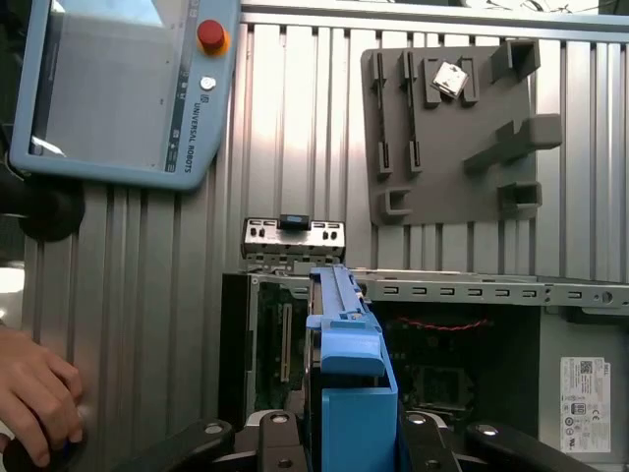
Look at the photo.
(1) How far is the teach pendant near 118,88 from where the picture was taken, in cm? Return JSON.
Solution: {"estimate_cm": 43.8}
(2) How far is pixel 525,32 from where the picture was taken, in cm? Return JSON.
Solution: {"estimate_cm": 49.1}
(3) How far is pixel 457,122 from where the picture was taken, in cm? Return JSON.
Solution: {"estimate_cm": 47.6}
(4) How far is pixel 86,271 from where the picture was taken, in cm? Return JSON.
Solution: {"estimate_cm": 45.9}
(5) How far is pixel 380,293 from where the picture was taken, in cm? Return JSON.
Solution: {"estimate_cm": 29.8}
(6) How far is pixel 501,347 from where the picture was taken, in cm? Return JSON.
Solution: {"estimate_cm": 37.8}
